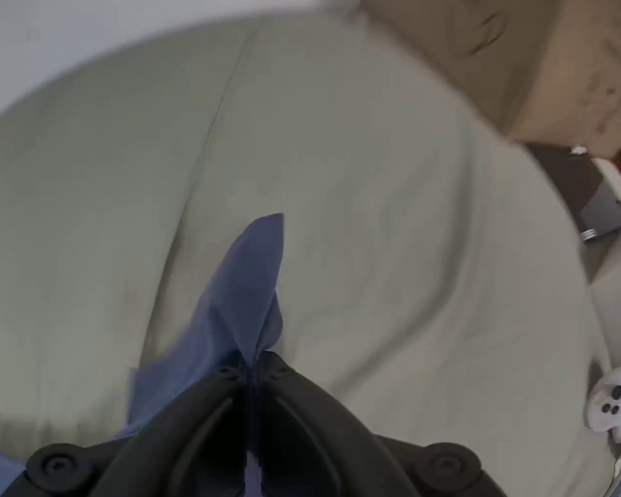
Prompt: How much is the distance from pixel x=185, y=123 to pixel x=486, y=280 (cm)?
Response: Roughly 34.6 cm in a straight line.

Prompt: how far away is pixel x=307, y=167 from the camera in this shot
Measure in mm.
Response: About 243 mm.

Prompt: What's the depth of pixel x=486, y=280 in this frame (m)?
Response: It's roughly 0.201 m from the lens.

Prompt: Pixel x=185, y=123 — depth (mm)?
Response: 273 mm or so.

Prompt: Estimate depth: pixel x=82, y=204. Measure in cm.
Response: Estimated at 21.3 cm.

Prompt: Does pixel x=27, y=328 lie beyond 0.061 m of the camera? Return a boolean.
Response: True

